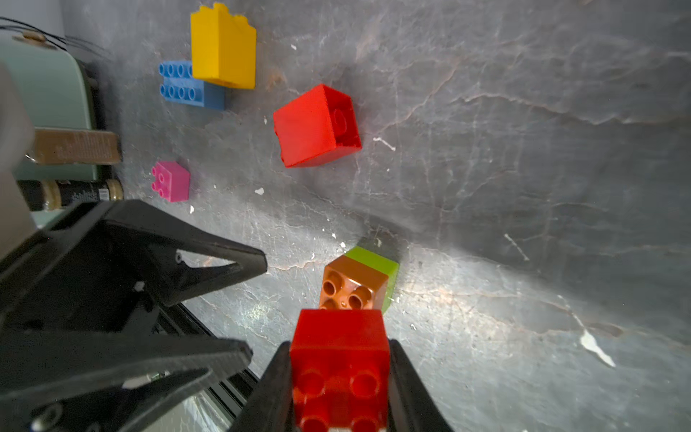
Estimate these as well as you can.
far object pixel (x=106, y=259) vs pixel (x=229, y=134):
pixel (x=229, y=134)
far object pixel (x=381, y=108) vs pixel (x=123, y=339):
pixel (x=381, y=108)
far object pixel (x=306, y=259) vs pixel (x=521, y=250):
pixel (x=306, y=259)
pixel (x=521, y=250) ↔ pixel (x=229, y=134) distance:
228 millimetres
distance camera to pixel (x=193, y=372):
103 millimetres
